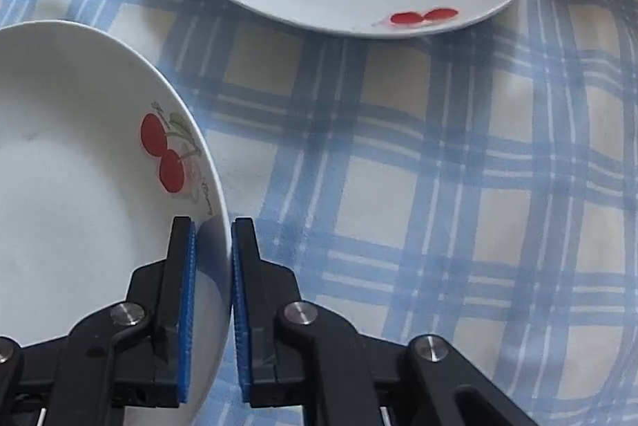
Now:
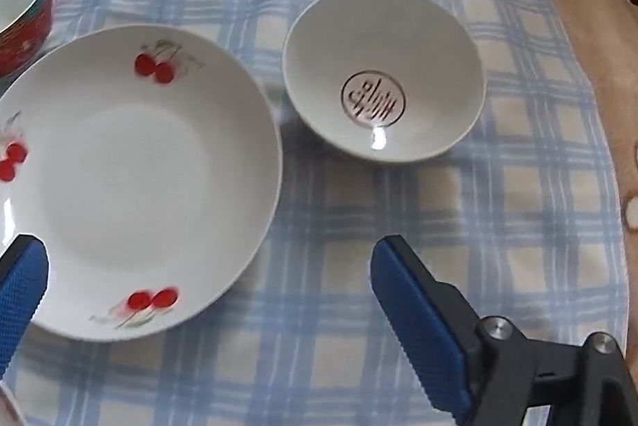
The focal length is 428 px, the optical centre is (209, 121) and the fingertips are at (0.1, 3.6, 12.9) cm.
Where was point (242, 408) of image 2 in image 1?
[524, 173]
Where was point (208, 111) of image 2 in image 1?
out of view
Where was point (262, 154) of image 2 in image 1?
out of view
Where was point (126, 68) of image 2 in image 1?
out of view
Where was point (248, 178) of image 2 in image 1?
out of view
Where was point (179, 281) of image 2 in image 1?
[449, 2]
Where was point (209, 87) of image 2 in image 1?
out of view
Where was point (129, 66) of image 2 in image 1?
out of view
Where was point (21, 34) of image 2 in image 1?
out of view
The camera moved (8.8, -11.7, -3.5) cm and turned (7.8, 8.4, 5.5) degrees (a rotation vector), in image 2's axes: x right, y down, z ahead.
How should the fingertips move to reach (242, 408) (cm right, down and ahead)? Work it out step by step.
Same point in image 1: (524, 173)
Lens distortion: too large to triangulate
Depth ≈ 18.1 cm
Right of the camera ≈ 1.7 cm
Down from the camera ≈ 14.6 cm
From the fingertips = (right, down, depth) - fingertips = (1.7, 14.6, 18.1) - (0.1, 3.6, 12.9) = (1.6, 11.0, 5.2) cm
Between the fingers? no
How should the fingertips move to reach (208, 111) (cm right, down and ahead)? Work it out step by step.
Same point in image 1: out of view, so can't triangulate
Depth ≈ 25.6 cm
Right of the camera = (x - centre x) · depth / focal length = (208 - 209) · 25.6 / 428 = -0.1 cm
Down from the camera = (y - centre y) · depth / focal length = (111 - 121) · 25.6 / 428 = -0.6 cm
From the fingertips = (right, down, depth) - fingertips = (-0.1, -0.6, 25.6) - (0.1, 3.6, 12.9) = (-0.2, -4.2, 12.7) cm
Between the fingers? no
